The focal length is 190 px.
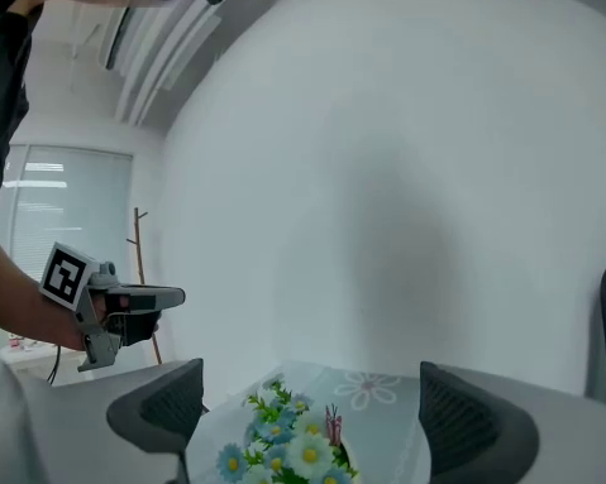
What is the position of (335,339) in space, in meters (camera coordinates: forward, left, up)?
(0.449, -0.084, -0.251)

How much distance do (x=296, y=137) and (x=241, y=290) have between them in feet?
1.864

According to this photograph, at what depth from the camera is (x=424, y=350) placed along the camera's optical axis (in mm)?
317

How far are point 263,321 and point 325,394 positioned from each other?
0.338m

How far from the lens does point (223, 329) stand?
2.528 ft

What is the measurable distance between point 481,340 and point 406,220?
287 millimetres

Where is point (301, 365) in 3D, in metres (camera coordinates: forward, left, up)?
(0.494, 0.007, -0.365)

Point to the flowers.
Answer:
[291, 460]

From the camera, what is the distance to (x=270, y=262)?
608mm

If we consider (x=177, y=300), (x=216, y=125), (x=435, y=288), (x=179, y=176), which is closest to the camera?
(x=177, y=300)

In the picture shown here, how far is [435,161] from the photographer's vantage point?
13.04 inches

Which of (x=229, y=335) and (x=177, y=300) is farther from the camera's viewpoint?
(x=229, y=335)

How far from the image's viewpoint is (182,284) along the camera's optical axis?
103.7 cm

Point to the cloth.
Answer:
[394,450]

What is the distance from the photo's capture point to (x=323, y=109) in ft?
1.676

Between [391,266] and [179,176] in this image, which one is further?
[179,176]

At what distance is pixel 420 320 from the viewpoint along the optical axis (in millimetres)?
331

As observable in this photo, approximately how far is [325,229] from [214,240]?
56.8 centimetres

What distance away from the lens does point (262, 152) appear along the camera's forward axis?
664 mm
